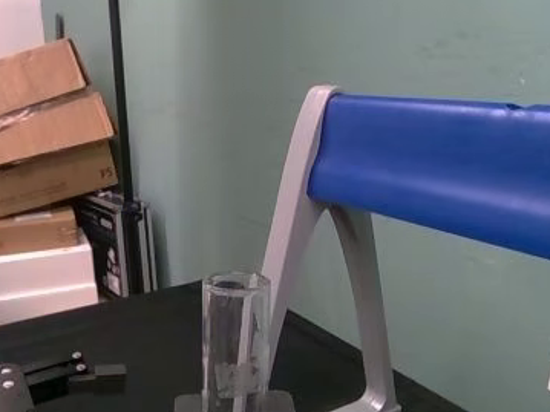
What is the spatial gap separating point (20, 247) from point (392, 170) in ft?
5.01

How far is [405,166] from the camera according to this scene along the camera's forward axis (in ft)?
1.15

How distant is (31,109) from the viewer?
1666 mm

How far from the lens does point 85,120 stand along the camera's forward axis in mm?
1725

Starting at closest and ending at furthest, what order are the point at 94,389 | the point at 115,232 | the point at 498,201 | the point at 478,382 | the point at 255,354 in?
the point at 255,354 < the point at 498,201 < the point at 94,389 < the point at 478,382 < the point at 115,232

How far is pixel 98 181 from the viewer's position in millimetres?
1822

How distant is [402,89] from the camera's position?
35.37 inches

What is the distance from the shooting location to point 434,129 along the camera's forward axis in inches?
13.25

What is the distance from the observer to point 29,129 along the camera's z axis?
5.440ft

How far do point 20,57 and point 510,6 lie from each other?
4.505ft

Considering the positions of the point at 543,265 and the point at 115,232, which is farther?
the point at 115,232

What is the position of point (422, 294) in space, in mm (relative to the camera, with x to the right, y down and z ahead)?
(212, 130, 917)

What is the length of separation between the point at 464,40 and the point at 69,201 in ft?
4.54

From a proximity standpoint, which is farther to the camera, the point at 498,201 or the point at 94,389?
the point at 94,389

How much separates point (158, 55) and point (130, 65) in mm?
202

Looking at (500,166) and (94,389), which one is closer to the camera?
(500,166)

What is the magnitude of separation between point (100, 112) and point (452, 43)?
1.20 metres

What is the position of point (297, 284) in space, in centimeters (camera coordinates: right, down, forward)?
(4.2, 15.2, 118.9)

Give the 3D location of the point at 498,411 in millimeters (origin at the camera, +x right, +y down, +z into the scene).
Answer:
(295, 274, 846)

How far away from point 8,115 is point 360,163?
152.1 centimetres

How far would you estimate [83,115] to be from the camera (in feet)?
5.66

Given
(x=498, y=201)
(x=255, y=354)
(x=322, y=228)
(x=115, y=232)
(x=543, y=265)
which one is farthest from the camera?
(x=115, y=232)

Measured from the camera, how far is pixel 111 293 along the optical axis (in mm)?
1763
